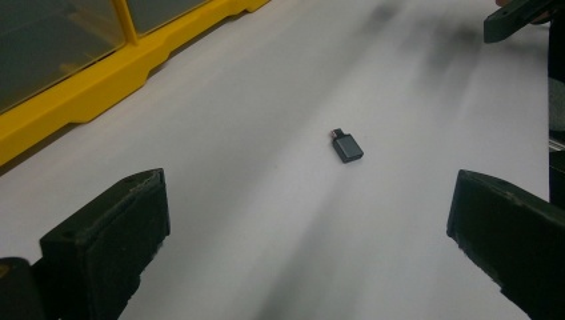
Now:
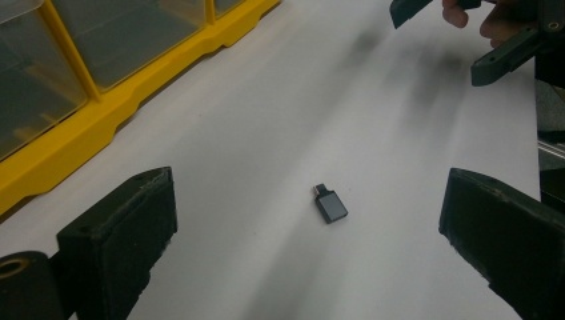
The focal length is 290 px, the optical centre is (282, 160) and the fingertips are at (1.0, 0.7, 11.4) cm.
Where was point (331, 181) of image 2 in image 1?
[347, 127]
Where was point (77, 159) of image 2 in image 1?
[113, 96]
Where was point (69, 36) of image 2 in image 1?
out of view
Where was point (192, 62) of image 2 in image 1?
[218, 21]
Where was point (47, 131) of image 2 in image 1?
[88, 66]
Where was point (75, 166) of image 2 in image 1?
[110, 102]
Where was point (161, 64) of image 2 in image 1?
[192, 17]
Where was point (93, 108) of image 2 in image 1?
[130, 50]
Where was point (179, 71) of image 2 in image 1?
[206, 28]
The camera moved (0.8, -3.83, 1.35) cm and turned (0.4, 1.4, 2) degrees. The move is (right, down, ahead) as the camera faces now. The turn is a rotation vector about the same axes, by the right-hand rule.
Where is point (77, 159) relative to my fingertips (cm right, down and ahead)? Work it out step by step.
Match in image 1: (113, 96)
Lens distortion: small
Without the rotation = (113, 96) rotated by (-0.4, -1.4, -2) degrees = (101, 103)
Disparity in y = 103 - 159 = -56 px
Pixels from centre = 103 - 160 = -57 px
Depth = (focal length * move down - pixels from centre * move ahead) / disparity = (290 * (-3.83) - (-57) * 1.35) / (-56) = (-1110.7 - (-76.95)) / (-56) = -1033.75 / (-56) = 18.5 cm
Right of the camera = (x - centre x) * depth / focal length = (77 - 282) * 18.5 / 290 = -13.1 cm
Down from the camera = (y - centre y) * depth / focal length = (159 - 160) * 18.5 / 290 = -0.1 cm
From the fingertips = (right, down, depth) - fingertips = (-13.1, -0.1, 18.5) - (1.0, 0.7, 11.4) = (-14.1, -0.8, 7.1) cm
Between the fingers? no
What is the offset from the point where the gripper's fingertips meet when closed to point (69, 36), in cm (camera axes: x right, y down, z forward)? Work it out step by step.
Match in image 1: out of view, so can't triangulate
Depth: about 15.7 cm
Right of the camera = (x - centre x) * depth / focal length = (69 - 282) * 15.7 / 290 = -11.5 cm
Down from the camera = (y - centre y) * depth / focal length = (36 - 160) * 15.7 / 290 = -6.7 cm
From the fingertips = (right, down, depth) - fingertips = (-11.5, -6.7, 15.7) - (1.0, 0.7, 11.4) = (-12.5, -7.4, 4.3) cm
Between the fingers? no
